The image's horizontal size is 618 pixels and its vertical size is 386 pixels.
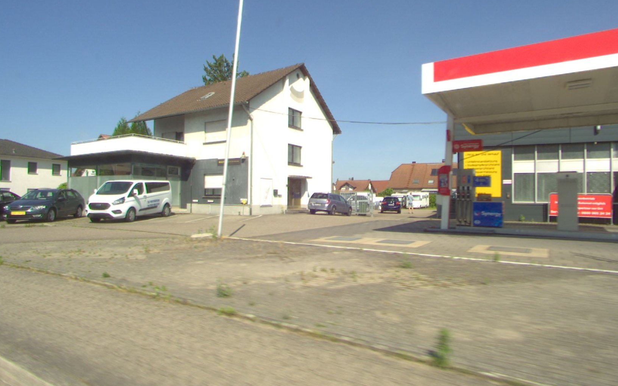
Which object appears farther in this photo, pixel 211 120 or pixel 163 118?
pixel 163 118

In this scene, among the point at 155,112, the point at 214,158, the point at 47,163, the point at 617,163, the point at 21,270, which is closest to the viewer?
the point at 21,270

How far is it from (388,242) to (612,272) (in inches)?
196

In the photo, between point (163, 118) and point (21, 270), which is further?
point (163, 118)

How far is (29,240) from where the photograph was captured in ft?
34.4

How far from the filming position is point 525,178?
19559 mm

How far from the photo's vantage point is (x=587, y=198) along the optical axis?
18042 millimetres

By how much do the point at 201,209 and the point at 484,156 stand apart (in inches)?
687

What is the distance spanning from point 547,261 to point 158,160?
70.9 feet

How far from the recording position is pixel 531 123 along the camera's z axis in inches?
614

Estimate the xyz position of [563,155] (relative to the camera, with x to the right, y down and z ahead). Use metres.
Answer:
(13.04, -1.87, 18.89)

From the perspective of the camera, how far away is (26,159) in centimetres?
4155

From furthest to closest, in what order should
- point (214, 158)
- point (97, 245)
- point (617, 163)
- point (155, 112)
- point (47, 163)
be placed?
point (47, 163)
point (155, 112)
point (214, 158)
point (617, 163)
point (97, 245)

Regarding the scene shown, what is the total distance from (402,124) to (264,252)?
573 inches

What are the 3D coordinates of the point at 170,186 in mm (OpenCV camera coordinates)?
(-7983, -358, 21519)

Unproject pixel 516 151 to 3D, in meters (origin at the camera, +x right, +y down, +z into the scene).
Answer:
(11.13, -2.14, 19.80)

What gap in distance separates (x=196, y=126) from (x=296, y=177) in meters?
7.48

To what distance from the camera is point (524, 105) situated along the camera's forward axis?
11745 mm

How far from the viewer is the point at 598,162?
1827cm

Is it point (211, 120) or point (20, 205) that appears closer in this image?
point (20, 205)

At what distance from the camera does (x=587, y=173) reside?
18383 mm

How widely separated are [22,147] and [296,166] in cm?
3606

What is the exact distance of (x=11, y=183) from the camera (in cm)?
4036
